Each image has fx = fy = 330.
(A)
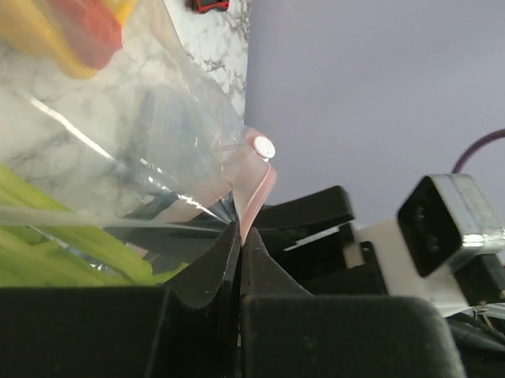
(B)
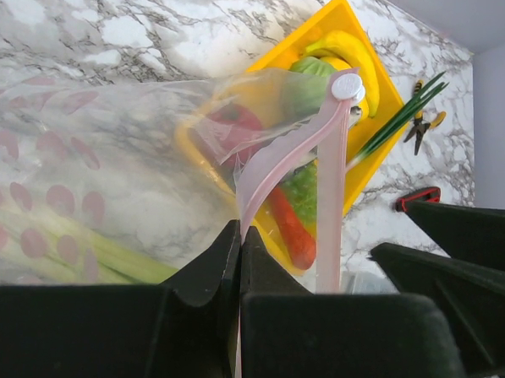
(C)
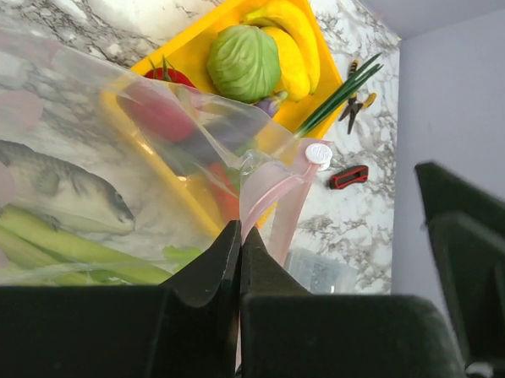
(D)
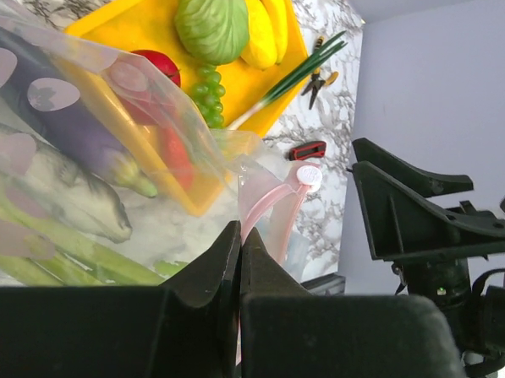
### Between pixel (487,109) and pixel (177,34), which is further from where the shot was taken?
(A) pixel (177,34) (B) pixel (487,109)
(B)

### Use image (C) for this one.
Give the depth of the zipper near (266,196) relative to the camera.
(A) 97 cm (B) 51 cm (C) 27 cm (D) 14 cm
(D)

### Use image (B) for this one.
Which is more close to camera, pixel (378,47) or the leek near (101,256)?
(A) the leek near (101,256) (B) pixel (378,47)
(A)

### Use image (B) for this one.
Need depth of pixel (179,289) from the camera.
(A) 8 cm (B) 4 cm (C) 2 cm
(A)

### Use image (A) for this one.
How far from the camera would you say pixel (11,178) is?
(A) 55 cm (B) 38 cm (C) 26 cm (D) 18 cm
(D)

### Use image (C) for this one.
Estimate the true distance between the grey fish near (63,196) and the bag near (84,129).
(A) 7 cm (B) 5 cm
(A)

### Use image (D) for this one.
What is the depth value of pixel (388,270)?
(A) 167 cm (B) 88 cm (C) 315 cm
(B)

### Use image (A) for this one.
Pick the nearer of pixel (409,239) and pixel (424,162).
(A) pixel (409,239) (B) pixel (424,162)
(A)

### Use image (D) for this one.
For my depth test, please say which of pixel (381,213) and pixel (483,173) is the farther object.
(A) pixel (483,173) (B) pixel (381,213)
(A)

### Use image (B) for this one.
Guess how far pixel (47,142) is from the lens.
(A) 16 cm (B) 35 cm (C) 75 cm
(B)

